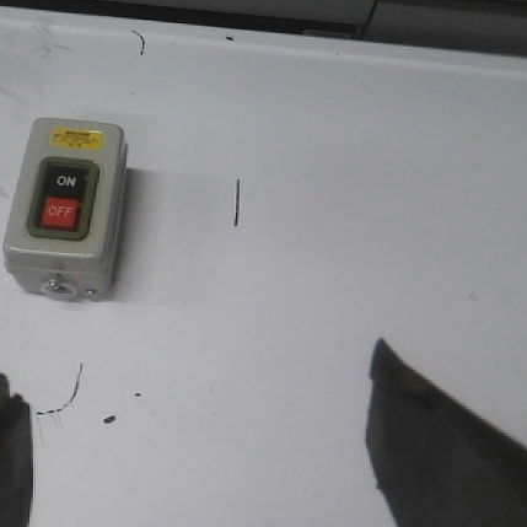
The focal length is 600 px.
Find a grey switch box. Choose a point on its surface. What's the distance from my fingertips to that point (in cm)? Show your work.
Where the fingertips would meet: at (198, 413), depth ≈ 11.7 cm
Grey switch box: at (65, 215), depth ≈ 32.7 cm
Forward = object depth - fingertip depth = 32.7 - 11.7 = 21.0 cm
Right of the fingertips ≈ -6.7 cm
Down from the fingertips ≈ -4.9 cm
Total distance = sqrt(forward^2 + right^2 + down^2) = sqrt(21.0^2 + (-6.7)^2 + (-4.9)^2) = 22.6 cm
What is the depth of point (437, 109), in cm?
45.2
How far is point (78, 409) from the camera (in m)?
0.330
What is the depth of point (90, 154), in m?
0.351
